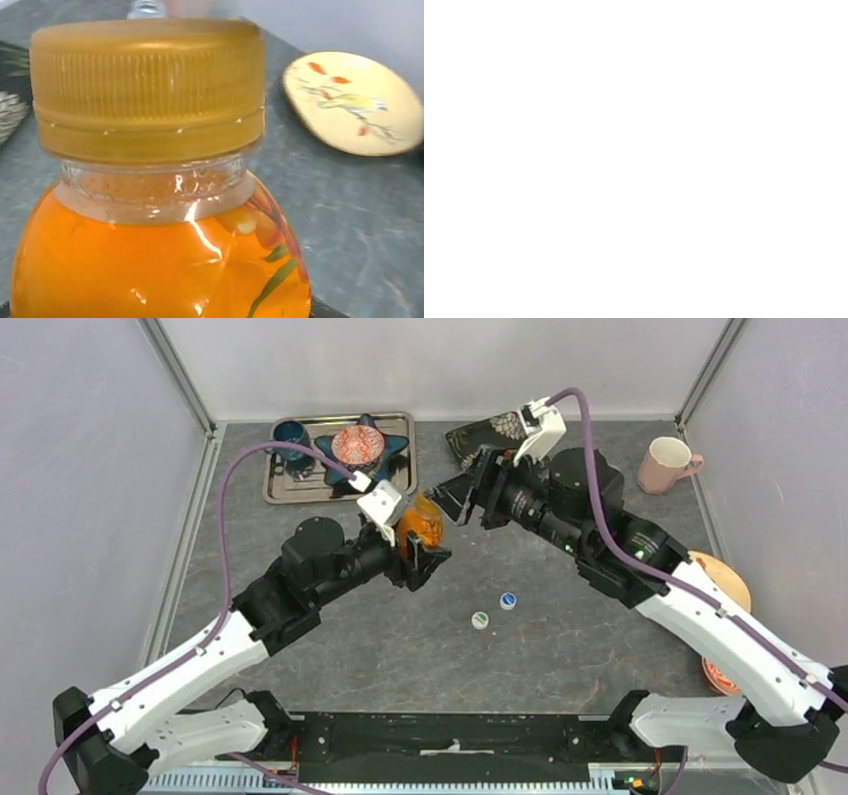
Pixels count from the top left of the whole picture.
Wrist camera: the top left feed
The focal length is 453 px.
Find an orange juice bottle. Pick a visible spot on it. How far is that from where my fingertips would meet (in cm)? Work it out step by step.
Where the fingertips would meet: at (167, 281), depth ≈ 14.9 cm
Orange juice bottle: at (156, 294), depth ≈ 7.0 cm
Ahead = object depth − fingertip depth = 7.0 − 14.9 = -7.9 cm
Right of the fingertips ≈ -0.1 cm
Down from the fingertips ≈ -0.8 cm
Straight-line distance = √(ahead² + right² + down²) = √((-7.9)² + (-0.1)² + (-0.8)²) = 7.9 cm
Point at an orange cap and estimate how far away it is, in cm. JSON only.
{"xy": [149, 88], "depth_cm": 6.1}
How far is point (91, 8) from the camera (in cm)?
68.8
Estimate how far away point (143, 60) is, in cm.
6.0
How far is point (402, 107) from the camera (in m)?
0.635
